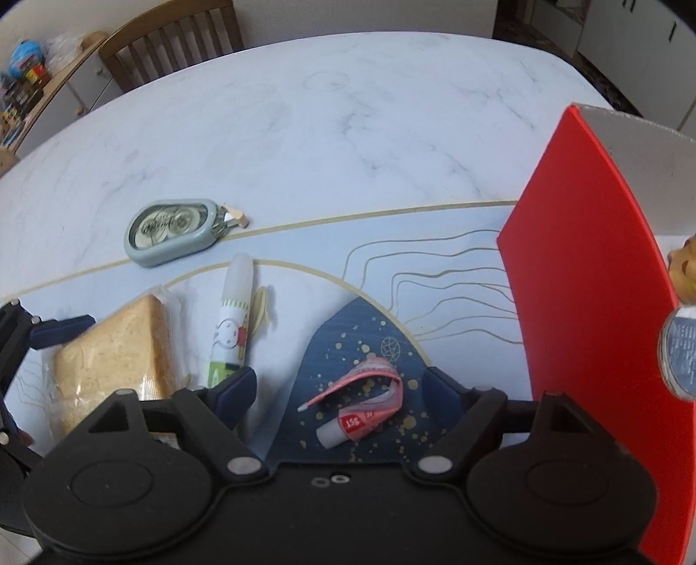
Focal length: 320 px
Checking: how far is the small crumpled red-and-white tube seen at [369, 419] from my camera right now? Answer in cm. Number only.
13.5

Which of these two is further from the camera: the surface at [104, 297], the red box seen at [596, 313]?
surface at [104, 297]

Between the dark blue mat seen at [348, 339] and the surface at [568, 202], which is at greater depth?
dark blue mat seen at [348, 339]

i need the depth for the surface at [381, 277]
Answer in cm. Number only.
18.1

